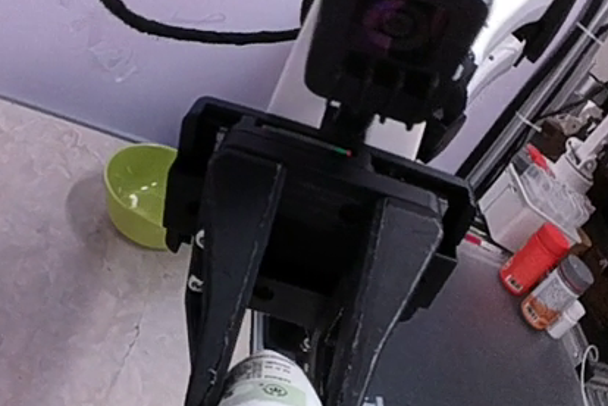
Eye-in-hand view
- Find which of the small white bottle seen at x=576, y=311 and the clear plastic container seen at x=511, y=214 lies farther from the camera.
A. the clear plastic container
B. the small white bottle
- A
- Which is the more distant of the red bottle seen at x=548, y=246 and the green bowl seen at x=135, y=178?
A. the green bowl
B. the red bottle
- B
